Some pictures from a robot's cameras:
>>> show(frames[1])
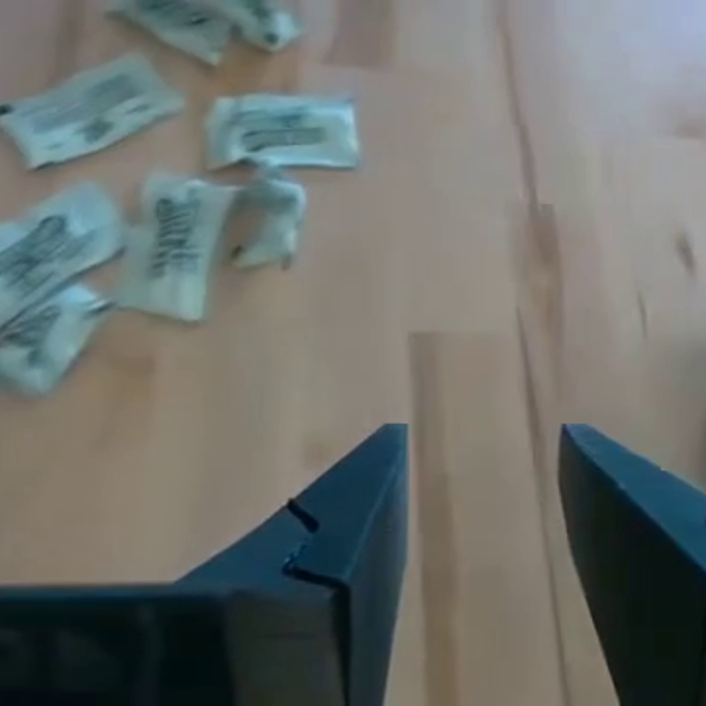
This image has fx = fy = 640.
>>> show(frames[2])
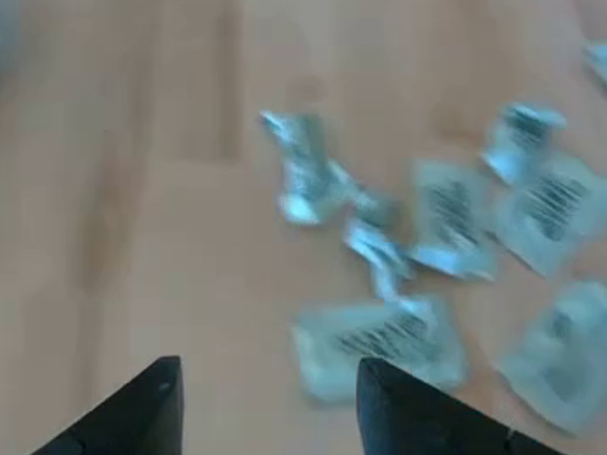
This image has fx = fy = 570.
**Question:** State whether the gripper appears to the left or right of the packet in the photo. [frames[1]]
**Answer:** Right

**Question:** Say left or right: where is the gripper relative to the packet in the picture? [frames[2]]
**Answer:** Left

